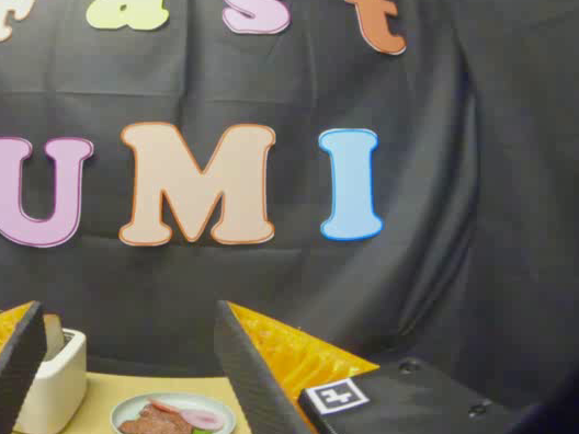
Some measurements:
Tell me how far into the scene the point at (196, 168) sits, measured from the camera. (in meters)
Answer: 0.781
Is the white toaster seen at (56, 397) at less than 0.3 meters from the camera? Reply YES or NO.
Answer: NO.
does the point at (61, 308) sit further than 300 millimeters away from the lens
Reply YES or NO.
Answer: YES.
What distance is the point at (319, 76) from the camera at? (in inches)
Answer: 34.2
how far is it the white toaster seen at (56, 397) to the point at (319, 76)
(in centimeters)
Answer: 94.9
